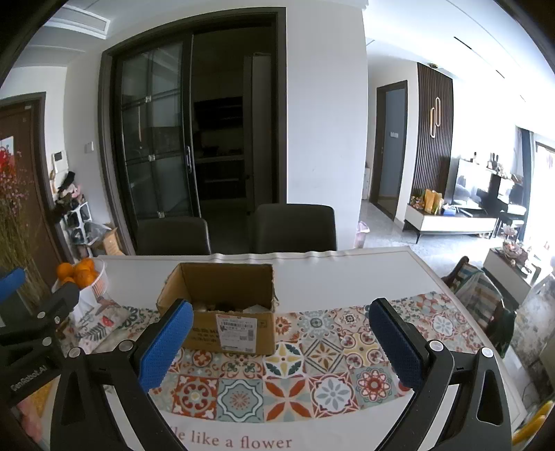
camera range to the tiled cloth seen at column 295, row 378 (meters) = 0.38
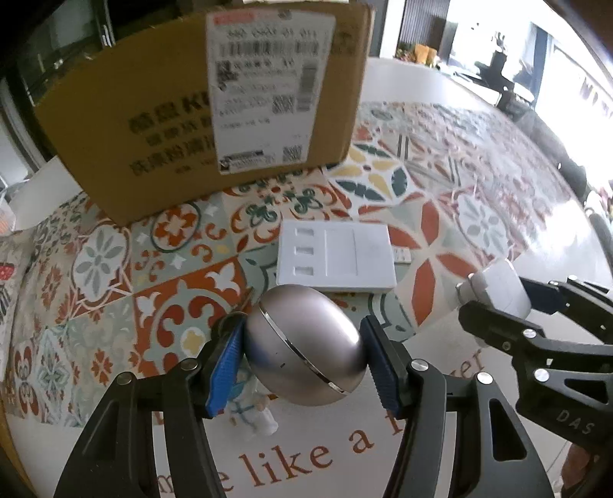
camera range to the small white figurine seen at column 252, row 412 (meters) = 0.12
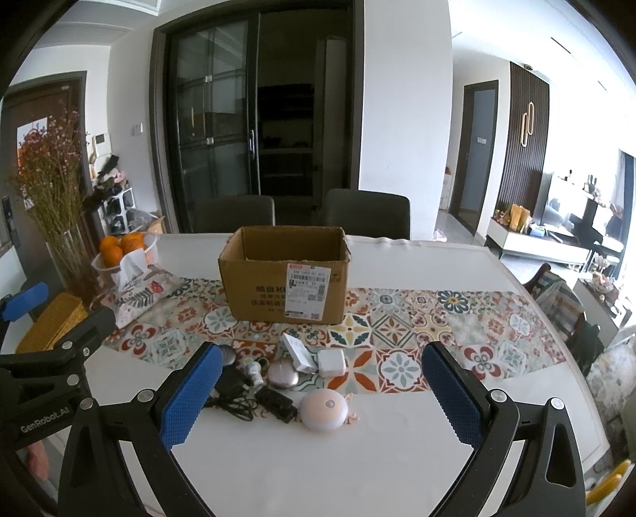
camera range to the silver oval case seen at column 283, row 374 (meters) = 0.37
